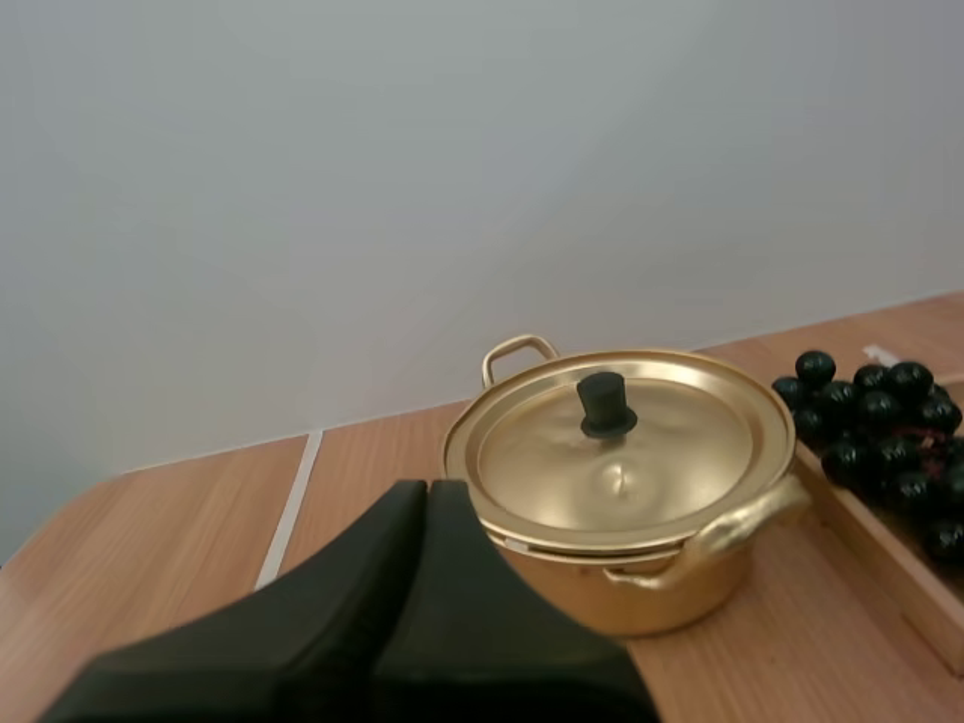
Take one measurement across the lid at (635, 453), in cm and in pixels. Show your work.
Actual span ≈ 16.4 cm
Edges: (448, 435), (785, 469)
Apparent span = √((785 − 448)² + (469 − 435)²) = 339 px
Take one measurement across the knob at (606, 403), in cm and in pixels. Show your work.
Actual span ≈ 3.2 cm
Edges: (603, 372), (611, 437)
Apparent span = √((611 − 603)² + (437 − 372)²) = 65 px
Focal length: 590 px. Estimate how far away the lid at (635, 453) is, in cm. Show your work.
Depth = focal length × actual span ÷ apparent span = 590 × 16.4 ÷ 339 = 28.5 cm
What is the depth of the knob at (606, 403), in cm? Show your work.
Depth = focal length × actual span ÷ apparent span = 590 × 3.2 ÷ 65 = 29.0 cm
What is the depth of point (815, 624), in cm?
25.6
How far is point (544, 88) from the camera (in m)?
0.408
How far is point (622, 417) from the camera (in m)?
0.285
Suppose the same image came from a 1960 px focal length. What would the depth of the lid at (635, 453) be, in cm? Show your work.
Depth = focal length × actual span ÷ apparent span = 1960 × 16.4 ÷ 339 = 94.8 cm
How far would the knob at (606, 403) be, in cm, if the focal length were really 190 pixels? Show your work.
Depth = focal length × actual span ÷ apparent span = 190 × 3.2 ÷ 65 = 9.4 cm
